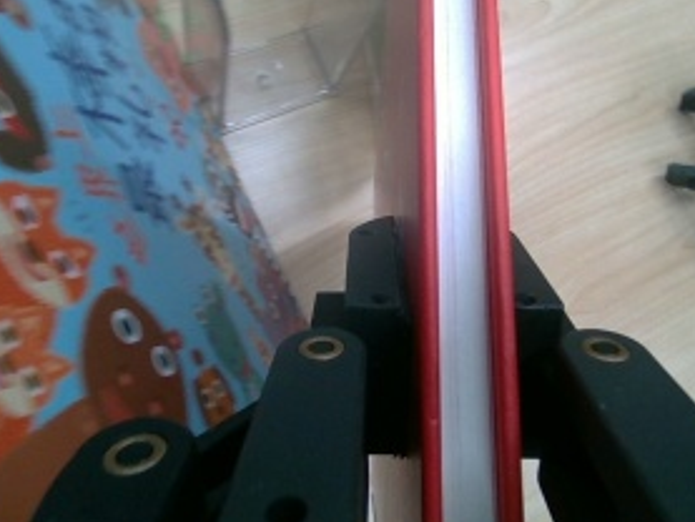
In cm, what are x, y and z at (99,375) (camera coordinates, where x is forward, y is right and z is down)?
(11.8, -5.3, 2.4)

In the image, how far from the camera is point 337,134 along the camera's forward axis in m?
0.36

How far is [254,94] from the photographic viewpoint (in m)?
0.35

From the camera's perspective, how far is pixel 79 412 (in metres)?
0.11

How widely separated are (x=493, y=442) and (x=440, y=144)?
4.0 centimetres

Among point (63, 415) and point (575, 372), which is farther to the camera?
point (63, 415)

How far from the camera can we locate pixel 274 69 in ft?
1.17

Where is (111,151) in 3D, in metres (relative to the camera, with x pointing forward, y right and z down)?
(0.177, -0.075, -0.035)

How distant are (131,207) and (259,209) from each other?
17.2 centimetres

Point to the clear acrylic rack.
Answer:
(279,41)

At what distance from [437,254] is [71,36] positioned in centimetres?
17.4

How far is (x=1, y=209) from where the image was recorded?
113 millimetres

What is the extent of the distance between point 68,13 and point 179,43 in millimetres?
153

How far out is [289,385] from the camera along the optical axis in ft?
0.22

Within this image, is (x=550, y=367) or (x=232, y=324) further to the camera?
(x=232, y=324)

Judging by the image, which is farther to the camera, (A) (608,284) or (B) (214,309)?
(A) (608,284)

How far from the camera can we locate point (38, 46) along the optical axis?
162mm

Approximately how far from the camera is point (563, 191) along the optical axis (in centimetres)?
40.4
